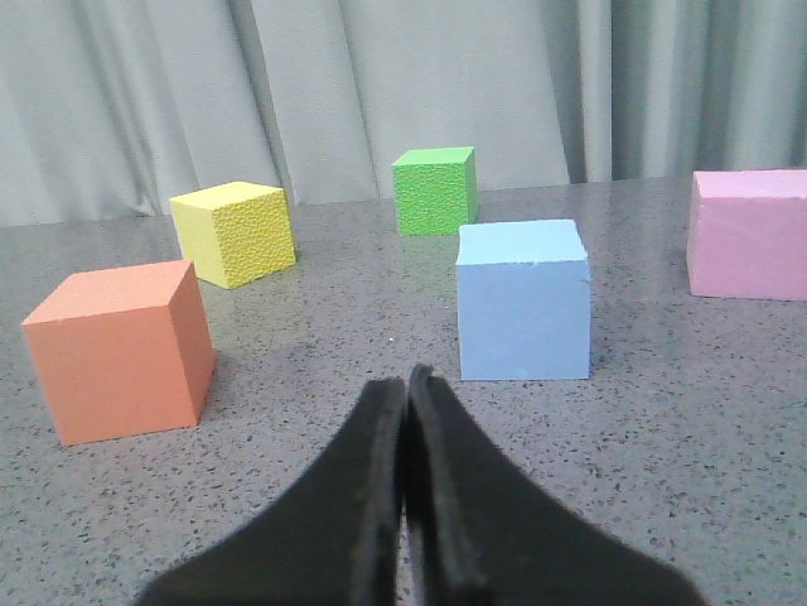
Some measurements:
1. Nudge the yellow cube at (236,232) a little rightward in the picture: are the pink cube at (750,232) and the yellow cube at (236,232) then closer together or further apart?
Closer together.
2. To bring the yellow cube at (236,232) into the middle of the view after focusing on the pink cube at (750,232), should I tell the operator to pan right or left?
Left.
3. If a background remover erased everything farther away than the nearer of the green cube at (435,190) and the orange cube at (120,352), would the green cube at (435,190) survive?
No.
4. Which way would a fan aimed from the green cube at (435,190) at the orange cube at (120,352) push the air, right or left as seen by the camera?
Left.
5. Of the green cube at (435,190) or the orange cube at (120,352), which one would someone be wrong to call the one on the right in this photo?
The orange cube.
